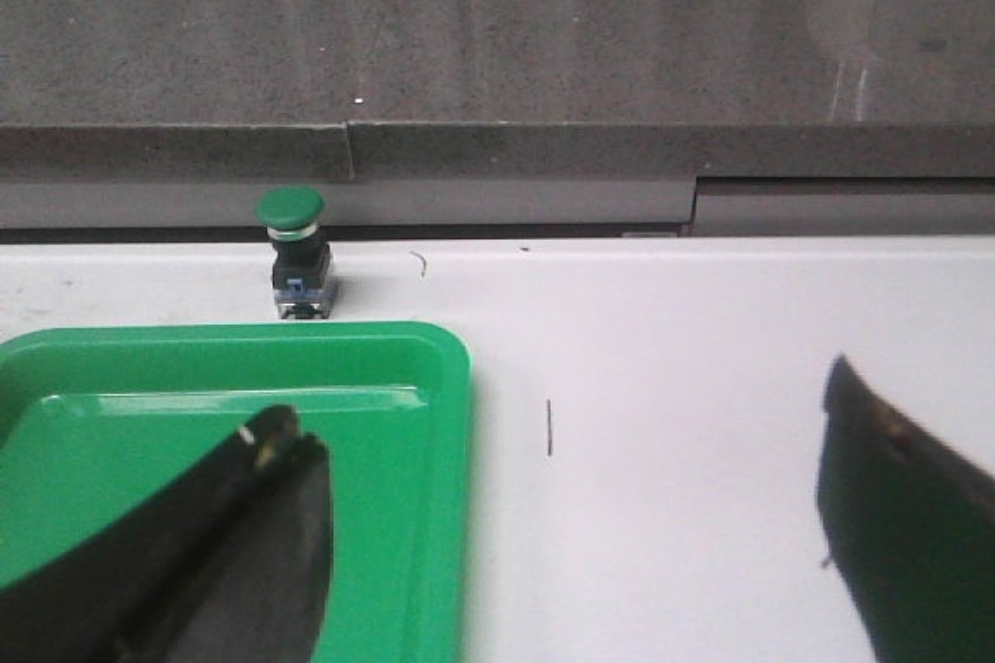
how much left or right till im lined up with the green tray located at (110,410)
[inches] Reply in plain English. Best guess: 9.5 inches to the left.
How far forward must the end effector still travel before its fingertips come level with the green tray (inches)? Reply in plain English. 11.7 inches or so.
